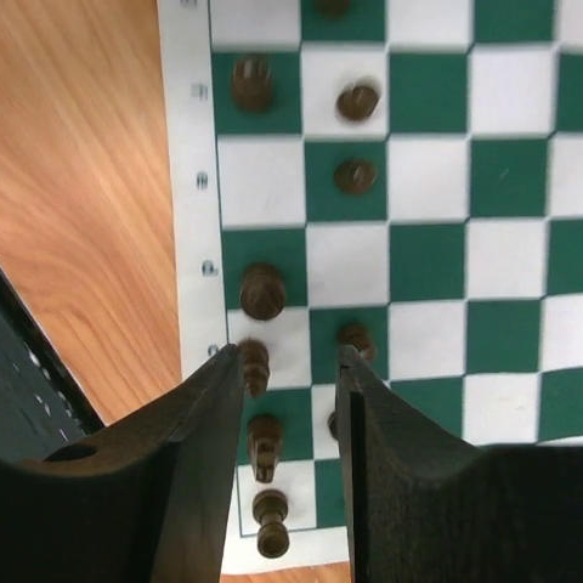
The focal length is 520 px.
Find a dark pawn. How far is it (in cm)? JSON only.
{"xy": [262, 290], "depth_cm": 21.7}
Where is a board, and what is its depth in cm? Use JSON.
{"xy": [505, 260], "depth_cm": 24.3}
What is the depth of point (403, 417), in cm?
9.2
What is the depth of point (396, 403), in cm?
9.8
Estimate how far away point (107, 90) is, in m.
0.212
